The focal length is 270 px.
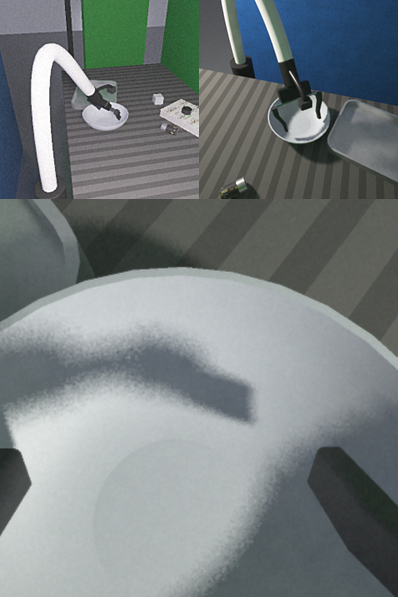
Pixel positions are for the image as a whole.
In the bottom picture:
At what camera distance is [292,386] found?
0.117 meters

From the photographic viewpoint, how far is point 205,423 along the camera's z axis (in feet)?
0.425

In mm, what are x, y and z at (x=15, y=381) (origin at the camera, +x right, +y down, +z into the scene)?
(-71, -6, 97)

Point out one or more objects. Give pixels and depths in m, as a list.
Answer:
- bowl (175, 512): 0.123 m

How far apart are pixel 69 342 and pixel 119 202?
4.03 inches

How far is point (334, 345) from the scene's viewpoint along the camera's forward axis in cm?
9.9

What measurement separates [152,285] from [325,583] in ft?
0.447

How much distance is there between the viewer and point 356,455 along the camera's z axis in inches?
4.42

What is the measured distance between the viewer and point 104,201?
0.151 m

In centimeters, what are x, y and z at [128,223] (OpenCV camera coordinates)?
(-4.1, -9.7, 15.0)

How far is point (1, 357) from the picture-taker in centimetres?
8.8

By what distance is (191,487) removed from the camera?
0.125m

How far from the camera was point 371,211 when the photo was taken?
16.1 cm
